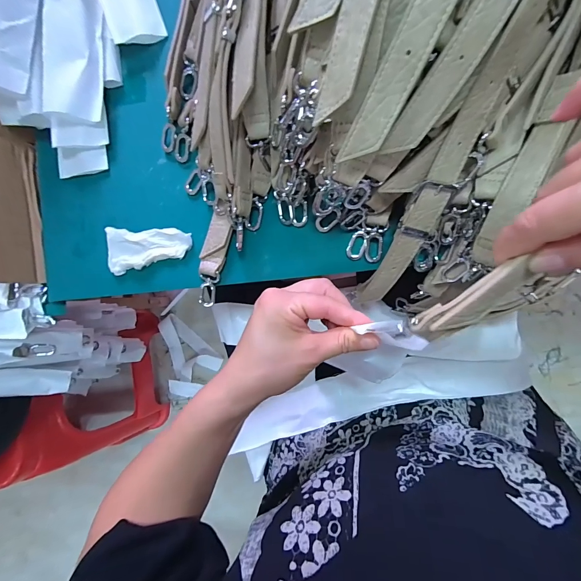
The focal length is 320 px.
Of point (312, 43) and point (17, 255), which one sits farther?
point (17, 255)

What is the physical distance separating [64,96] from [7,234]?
159 mm

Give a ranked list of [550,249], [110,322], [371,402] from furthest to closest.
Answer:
[110,322]
[371,402]
[550,249]

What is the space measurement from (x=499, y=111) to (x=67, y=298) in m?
0.462

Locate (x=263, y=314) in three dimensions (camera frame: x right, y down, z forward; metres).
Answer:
(-0.019, 0.017, 0.229)

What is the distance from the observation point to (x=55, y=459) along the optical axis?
764 millimetres

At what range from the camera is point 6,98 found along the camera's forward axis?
345 millimetres

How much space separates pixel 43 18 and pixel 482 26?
1.390ft

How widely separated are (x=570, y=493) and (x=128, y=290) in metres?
0.394

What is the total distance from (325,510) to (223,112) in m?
0.315

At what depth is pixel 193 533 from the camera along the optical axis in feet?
0.863

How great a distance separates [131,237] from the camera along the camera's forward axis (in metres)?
0.353

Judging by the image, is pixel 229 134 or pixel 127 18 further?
pixel 127 18

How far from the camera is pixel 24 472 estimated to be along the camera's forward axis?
2.306 feet

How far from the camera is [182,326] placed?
1.135m

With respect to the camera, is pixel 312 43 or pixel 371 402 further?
pixel 371 402

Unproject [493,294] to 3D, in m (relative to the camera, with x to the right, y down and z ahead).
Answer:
(0.112, 0.002, 0.179)

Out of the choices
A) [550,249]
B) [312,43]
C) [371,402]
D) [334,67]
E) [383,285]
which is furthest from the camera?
[371,402]

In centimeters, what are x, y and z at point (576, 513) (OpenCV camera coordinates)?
(15.2, 11.9, 17.3)

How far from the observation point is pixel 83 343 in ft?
1.666

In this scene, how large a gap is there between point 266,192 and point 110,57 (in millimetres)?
236

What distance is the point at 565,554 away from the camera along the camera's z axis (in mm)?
155

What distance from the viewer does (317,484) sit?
0.753 feet
